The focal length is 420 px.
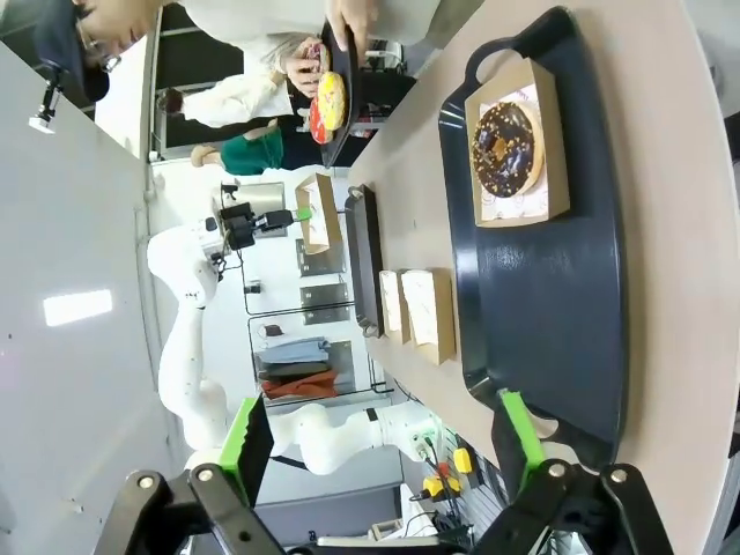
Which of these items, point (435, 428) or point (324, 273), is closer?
point (435, 428)

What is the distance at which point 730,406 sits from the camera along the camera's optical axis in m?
0.192

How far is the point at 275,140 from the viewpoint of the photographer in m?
2.797

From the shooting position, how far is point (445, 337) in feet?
2.047

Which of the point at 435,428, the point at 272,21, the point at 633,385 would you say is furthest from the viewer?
the point at 435,428

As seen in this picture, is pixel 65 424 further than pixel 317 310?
No

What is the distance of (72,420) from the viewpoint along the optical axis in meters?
2.139

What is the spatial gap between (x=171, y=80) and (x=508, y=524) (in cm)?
519.1

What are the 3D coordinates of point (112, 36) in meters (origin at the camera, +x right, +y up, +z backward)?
(-0.421, 0.401, -0.491)

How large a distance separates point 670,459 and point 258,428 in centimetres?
29.8

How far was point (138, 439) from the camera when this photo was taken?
316.2cm

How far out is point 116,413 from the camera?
9.324 feet

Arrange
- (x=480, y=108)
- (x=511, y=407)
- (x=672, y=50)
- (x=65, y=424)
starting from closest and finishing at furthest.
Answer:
(x=511, y=407) < (x=672, y=50) < (x=480, y=108) < (x=65, y=424)

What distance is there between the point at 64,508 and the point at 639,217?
2.870m

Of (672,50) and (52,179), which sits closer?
(672,50)

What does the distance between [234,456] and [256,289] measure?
4490 mm

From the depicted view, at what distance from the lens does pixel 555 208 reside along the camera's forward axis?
0.326 metres

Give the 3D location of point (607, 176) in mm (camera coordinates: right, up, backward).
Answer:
(182, 87, -287)

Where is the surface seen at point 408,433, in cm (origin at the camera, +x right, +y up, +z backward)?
(9.3, -41.1, -113.0)

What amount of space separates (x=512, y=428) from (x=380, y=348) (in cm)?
100.8

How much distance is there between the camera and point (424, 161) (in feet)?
2.144

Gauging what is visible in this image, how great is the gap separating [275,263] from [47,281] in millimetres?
2563

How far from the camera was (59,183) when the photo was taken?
2.252m
